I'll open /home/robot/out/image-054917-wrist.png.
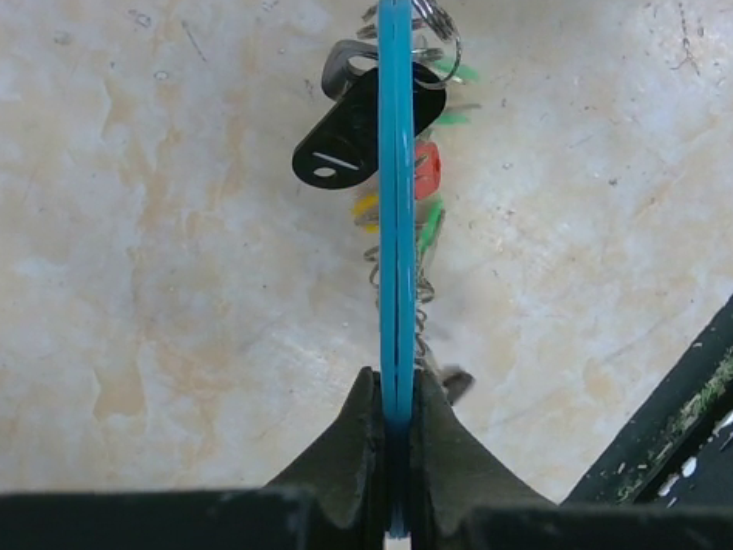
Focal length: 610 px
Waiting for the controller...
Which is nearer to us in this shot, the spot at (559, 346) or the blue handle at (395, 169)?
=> blue handle at (395, 169)
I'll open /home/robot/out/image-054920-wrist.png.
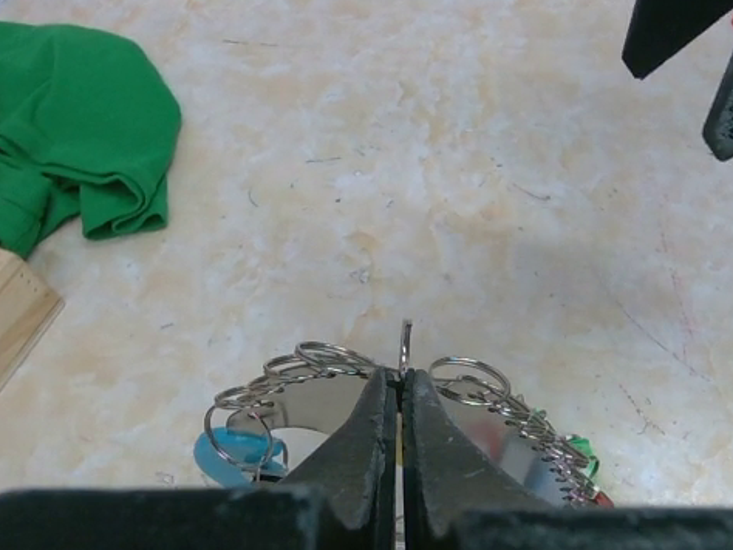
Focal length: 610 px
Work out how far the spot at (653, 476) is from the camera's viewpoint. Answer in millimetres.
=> 279
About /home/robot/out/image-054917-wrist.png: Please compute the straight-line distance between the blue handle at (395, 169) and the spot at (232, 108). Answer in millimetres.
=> 212
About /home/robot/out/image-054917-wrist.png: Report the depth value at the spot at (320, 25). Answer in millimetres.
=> 277
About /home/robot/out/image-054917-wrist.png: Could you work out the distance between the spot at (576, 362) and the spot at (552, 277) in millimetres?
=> 48
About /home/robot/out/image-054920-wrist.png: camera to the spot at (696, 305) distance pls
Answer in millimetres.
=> 327
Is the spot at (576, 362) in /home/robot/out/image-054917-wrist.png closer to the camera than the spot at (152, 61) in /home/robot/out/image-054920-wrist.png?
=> yes
